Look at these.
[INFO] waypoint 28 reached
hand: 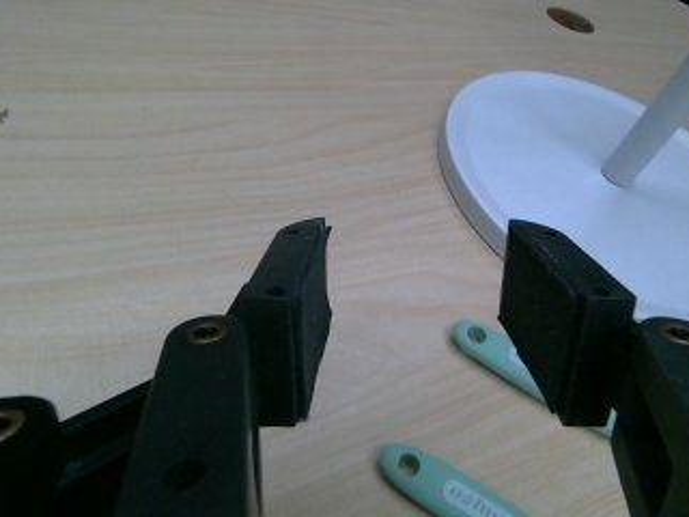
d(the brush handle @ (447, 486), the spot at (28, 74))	26.2 centimeters
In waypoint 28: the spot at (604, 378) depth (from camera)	7.7 centimeters
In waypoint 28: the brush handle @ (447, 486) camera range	14.3 centimeters
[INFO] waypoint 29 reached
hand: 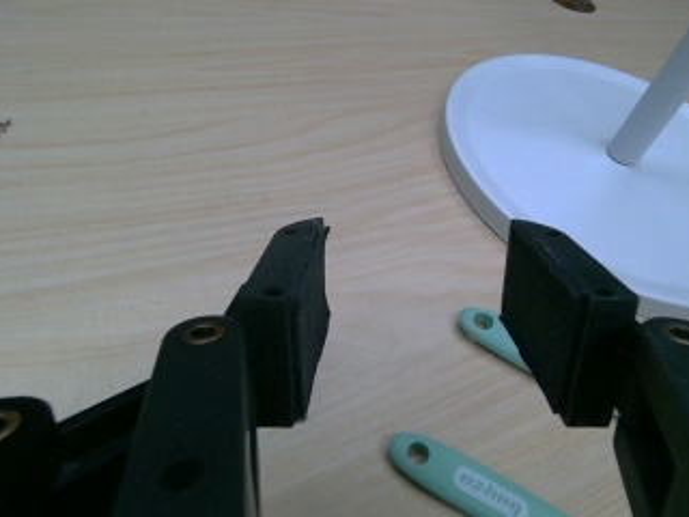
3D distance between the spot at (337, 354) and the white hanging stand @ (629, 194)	17.8 centimeters
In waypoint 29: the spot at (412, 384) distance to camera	16.6 centimeters
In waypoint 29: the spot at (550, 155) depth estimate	24.2 centimeters
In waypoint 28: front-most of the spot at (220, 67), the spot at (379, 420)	the spot at (379, 420)
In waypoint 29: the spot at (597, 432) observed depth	16.2 centimeters
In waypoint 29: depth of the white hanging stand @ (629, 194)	23.3 centimeters
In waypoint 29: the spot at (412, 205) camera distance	22.2 centimeters
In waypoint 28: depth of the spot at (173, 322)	17.1 centimeters
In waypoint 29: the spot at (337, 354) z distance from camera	17.0 centimeters
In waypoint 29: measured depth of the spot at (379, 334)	17.7 centimeters
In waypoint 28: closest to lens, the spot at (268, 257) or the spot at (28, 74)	the spot at (268, 257)
